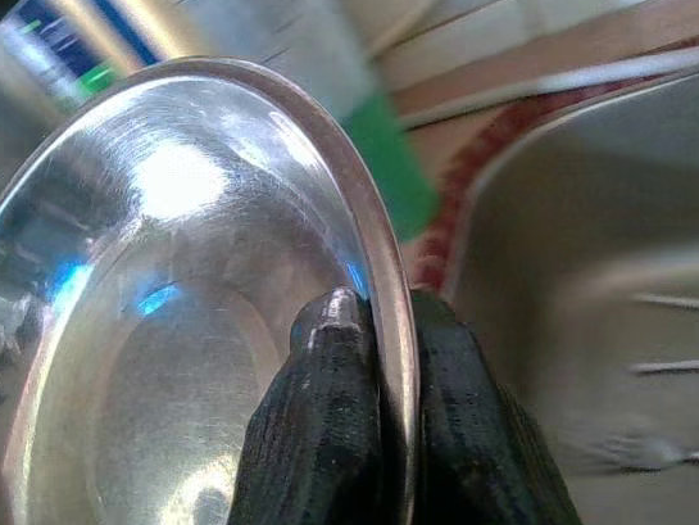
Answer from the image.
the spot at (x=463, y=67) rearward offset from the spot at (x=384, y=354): 0.330 meters.
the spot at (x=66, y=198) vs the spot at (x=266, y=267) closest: The spot at (x=266, y=267).
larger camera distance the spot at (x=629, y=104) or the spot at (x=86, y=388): The spot at (x=629, y=104).
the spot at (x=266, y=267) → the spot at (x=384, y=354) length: 0.068 meters.
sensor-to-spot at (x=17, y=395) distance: 0.177 meters.
